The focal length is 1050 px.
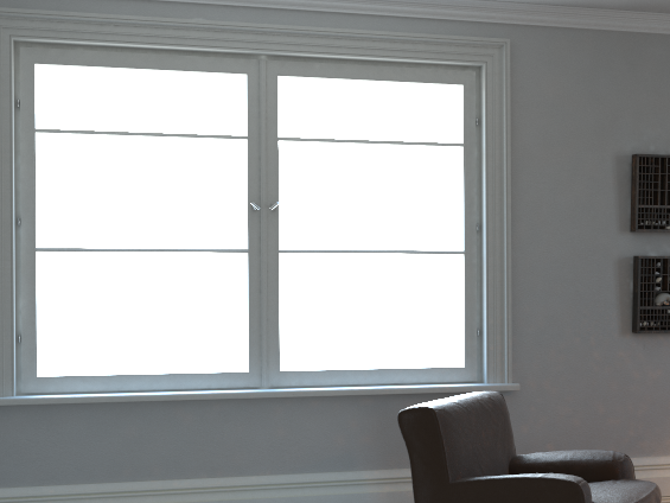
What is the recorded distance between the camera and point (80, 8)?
5.06 m

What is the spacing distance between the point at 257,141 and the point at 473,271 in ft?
4.24

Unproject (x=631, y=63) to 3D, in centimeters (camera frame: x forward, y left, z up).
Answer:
(566, -160, 101)

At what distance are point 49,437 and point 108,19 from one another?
77.7 inches

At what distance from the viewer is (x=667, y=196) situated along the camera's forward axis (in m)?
5.65

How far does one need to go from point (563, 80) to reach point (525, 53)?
249 millimetres

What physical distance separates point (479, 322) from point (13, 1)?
275 cm

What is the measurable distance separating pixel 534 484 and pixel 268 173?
215cm

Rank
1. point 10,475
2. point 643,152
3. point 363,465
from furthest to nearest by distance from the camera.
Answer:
point 643,152, point 363,465, point 10,475

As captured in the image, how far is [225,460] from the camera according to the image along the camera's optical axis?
5.10 meters

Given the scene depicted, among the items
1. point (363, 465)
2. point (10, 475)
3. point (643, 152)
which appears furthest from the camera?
point (643, 152)

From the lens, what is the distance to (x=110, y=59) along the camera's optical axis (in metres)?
5.12

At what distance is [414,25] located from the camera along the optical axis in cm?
541

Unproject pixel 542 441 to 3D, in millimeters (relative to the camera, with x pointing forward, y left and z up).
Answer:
(5450, -1092, -1001)

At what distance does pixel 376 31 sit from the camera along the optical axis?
17.5 feet

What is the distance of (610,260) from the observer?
18.3ft

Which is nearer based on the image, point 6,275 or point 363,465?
point 6,275

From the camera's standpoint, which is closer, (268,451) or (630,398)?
(268,451)

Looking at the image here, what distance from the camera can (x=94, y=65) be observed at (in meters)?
5.10

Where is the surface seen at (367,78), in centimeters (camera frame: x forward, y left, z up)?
(538, -16, 87)

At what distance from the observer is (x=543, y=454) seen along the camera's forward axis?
15.0ft

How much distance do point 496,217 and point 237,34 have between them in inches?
62.6
